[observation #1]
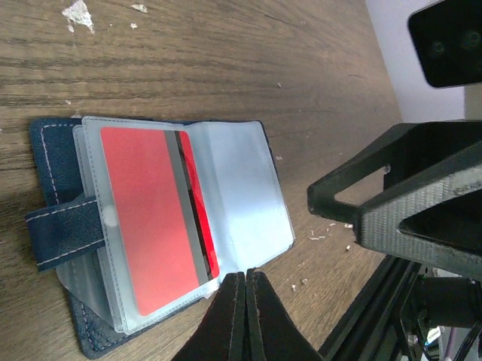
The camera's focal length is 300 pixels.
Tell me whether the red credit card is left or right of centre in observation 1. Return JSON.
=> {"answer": "left"}
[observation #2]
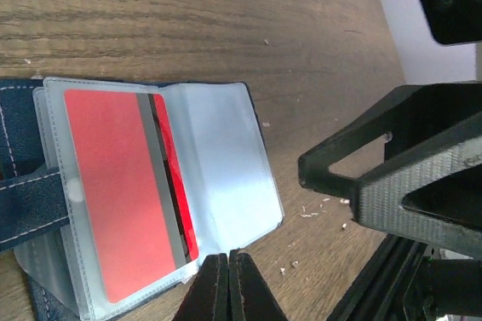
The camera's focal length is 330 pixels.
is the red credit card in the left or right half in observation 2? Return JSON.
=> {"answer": "left"}
